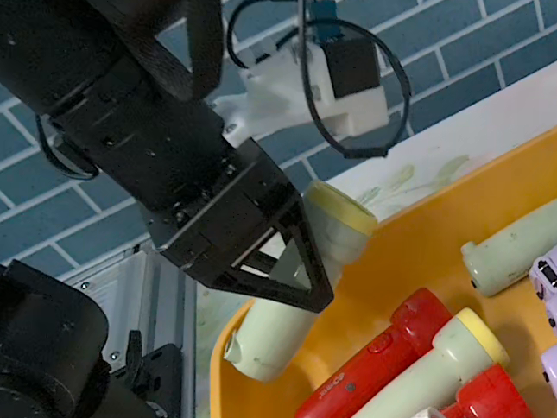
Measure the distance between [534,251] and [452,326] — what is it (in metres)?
0.093

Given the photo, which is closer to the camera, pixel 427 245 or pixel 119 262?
pixel 427 245

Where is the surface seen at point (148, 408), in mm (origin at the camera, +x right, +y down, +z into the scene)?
(-94, 144, 486)

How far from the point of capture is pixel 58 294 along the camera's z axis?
0.439 meters

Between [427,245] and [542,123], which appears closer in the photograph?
[427,245]

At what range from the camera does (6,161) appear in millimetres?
729

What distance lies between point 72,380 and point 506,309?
28.5 centimetres

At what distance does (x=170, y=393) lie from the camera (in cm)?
52.1

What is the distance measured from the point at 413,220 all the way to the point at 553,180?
0.110 metres

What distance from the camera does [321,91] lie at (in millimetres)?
303

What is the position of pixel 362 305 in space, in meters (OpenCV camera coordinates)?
(0.062, 0.067, 0.445)

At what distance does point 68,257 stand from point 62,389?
1.249 ft

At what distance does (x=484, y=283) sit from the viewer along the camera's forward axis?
1.304 ft

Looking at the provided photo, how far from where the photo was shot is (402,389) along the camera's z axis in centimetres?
34.5

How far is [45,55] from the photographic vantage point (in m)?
0.281

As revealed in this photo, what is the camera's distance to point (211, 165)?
0.309 meters

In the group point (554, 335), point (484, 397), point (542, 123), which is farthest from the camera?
point (542, 123)

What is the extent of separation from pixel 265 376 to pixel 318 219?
0.107m

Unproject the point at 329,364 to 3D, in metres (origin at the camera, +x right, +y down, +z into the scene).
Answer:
(0.038, 0.111, 0.455)

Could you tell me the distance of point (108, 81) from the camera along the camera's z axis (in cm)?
28.8

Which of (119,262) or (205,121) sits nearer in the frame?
(205,121)

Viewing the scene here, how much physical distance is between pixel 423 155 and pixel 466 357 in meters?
0.314

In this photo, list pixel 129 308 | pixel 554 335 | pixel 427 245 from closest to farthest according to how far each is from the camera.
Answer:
1. pixel 554 335
2. pixel 427 245
3. pixel 129 308
